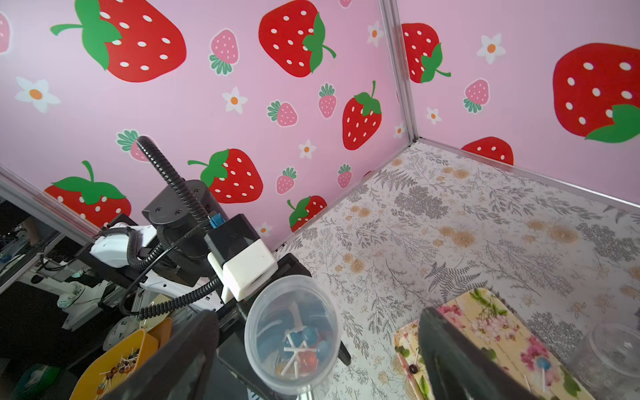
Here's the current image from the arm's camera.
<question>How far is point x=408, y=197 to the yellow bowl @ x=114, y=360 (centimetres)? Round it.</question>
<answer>106 centimetres</answer>
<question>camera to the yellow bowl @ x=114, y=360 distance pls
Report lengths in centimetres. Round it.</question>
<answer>72 centimetres</answer>
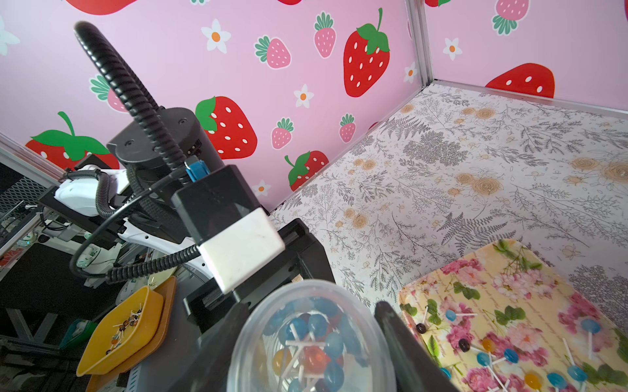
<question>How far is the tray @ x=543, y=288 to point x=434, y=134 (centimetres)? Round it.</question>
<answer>40 centimetres</answer>
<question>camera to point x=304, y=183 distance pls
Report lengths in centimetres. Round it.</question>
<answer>82 centimetres</answer>
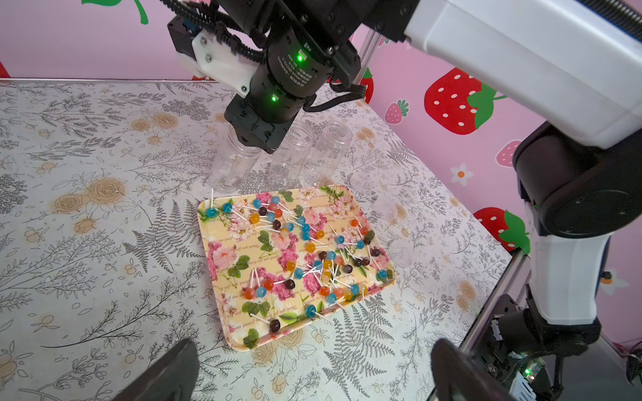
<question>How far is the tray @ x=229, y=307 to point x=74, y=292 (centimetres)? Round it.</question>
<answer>16 centimetres</answer>
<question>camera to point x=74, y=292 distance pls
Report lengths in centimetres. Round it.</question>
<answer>26 centimetres</answer>
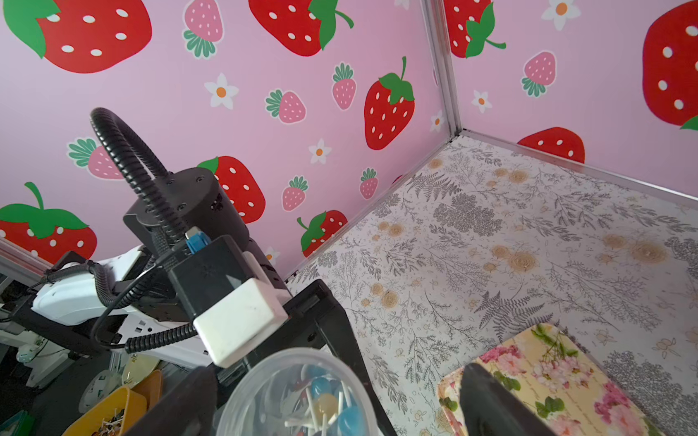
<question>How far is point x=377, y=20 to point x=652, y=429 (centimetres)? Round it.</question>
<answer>80 centimetres</answer>
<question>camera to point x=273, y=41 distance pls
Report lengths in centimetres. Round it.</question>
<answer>58 centimetres</answer>
